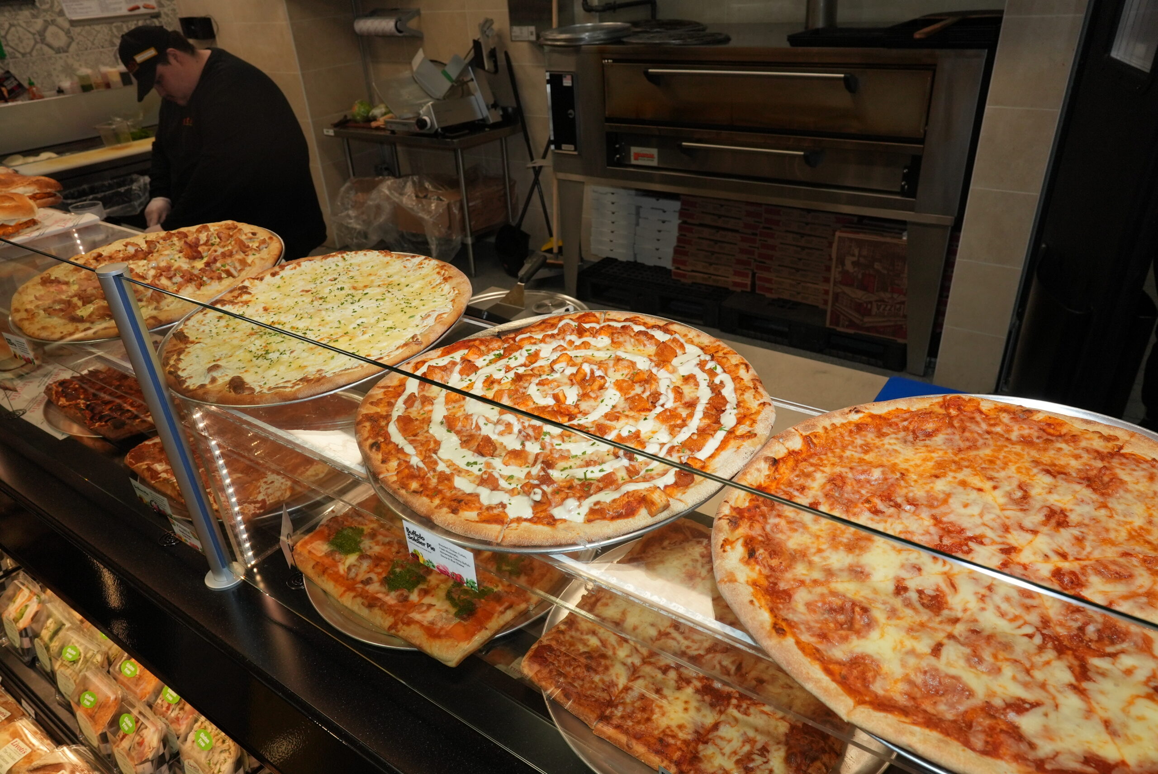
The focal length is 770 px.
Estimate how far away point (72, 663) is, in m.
1.37
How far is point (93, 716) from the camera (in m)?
1.29
